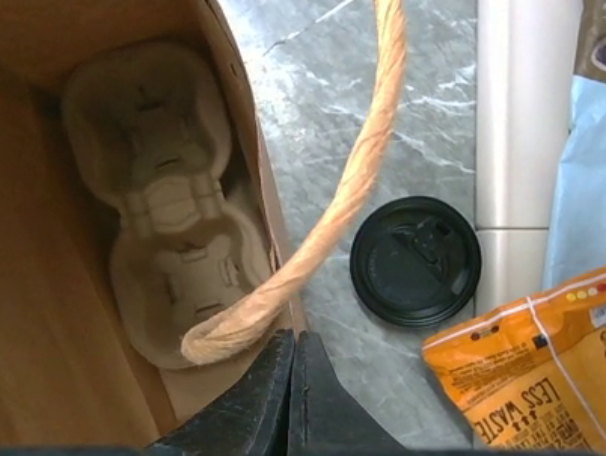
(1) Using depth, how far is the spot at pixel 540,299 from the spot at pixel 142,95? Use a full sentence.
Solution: The spot at pixel 540,299 and the spot at pixel 142,95 are 11.4 in apart.
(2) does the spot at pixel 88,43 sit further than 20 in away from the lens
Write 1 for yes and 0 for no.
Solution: 0
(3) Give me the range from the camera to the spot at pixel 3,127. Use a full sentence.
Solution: From the lens, the spot at pixel 3,127 is about 12.5 in away.
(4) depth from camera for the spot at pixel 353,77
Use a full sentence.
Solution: The distance from the camera to the spot at pixel 353,77 comes out to 17.8 in.
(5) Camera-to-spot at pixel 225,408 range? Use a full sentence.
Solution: Measured from the camera, the spot at pixel 225,408 is 3.7 in away.
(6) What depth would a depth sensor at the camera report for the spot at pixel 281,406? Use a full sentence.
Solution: By my estimate, the spot at pixel 281,406 is 3.7 in from the camera.
